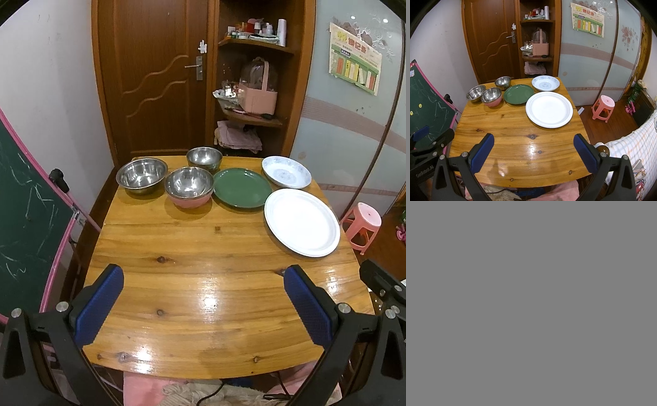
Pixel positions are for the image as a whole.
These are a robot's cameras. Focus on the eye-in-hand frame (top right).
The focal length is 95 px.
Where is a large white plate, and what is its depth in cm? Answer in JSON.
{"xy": [549, 111], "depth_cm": 45.5}
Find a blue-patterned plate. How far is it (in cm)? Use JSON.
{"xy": [545, 83], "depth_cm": 61.4}
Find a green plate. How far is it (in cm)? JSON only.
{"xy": [518, 94], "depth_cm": 54.4}
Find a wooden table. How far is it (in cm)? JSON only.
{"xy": [510, 123], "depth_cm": 41.5}
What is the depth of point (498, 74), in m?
1.533
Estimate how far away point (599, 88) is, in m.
1.140
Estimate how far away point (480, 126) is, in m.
0.405
